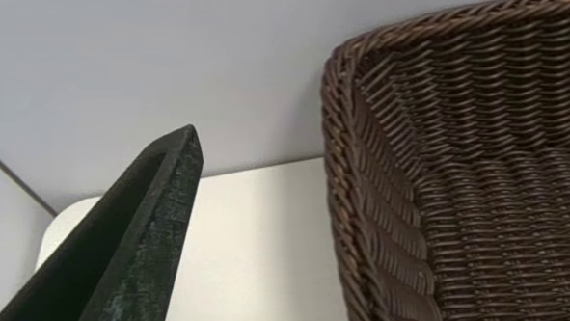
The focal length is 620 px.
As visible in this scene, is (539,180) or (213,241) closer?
(539,180)

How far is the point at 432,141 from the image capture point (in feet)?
1.230

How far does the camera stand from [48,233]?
0.461m

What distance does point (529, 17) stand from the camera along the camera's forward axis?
314 mm

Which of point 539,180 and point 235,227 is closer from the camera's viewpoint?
point 539,180

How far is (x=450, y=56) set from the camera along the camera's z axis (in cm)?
33.5

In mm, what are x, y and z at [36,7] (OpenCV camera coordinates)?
(-124, -78, 337)

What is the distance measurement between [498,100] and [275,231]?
16.3 cm

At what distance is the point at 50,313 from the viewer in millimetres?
83

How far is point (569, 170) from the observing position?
0.357 m

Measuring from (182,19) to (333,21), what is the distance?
3.14 inches

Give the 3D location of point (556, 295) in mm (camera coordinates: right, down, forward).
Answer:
(144, 72, 314)

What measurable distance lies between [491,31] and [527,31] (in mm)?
19

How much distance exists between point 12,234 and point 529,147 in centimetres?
34.1

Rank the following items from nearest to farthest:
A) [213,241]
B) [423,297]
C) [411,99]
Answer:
[423,297], [411,99], [213,241]

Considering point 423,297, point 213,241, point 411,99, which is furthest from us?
point 213,241

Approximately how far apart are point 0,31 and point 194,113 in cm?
11.1

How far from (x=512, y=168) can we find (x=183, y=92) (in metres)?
0.205

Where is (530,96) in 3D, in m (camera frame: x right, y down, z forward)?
(0.145, -0.038, 0.349)

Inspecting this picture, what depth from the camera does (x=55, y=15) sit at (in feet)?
1.119

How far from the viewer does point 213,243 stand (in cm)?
41.5

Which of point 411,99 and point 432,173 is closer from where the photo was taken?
point 411,99

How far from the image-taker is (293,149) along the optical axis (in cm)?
42.7
